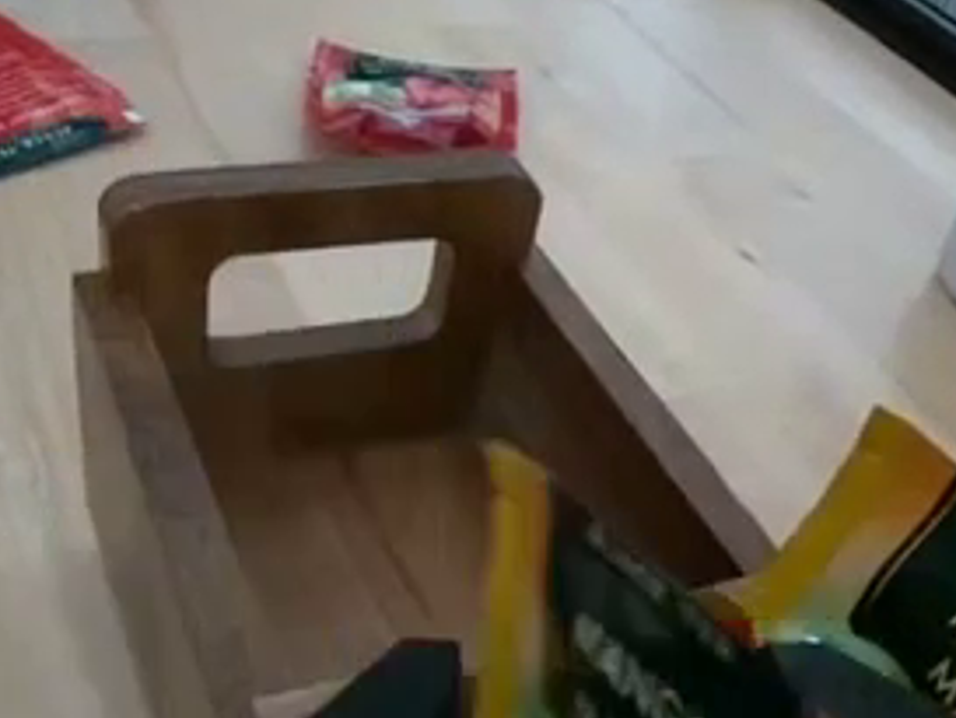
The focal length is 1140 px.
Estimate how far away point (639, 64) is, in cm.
40.7
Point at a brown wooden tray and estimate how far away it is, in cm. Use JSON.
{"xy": [285, 464], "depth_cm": 20.2}
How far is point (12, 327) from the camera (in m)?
0.241
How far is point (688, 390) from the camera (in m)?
0.273
